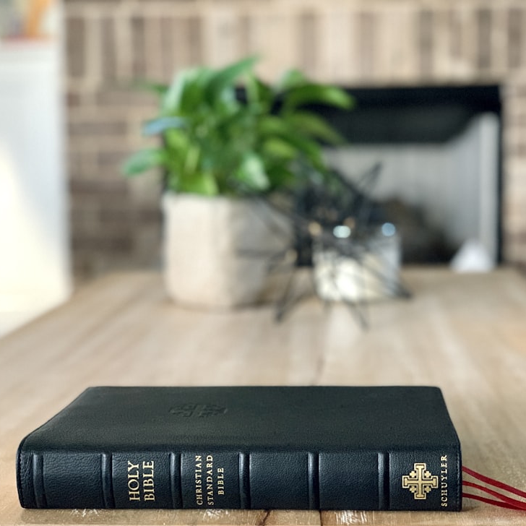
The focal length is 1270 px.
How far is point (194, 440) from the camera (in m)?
0.675
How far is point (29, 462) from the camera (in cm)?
67.0
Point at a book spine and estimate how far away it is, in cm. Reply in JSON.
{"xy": [245, 480], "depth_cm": 66.9}
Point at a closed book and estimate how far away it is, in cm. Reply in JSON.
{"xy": [245, 448], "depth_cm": 66.9}
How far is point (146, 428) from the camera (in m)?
0.688
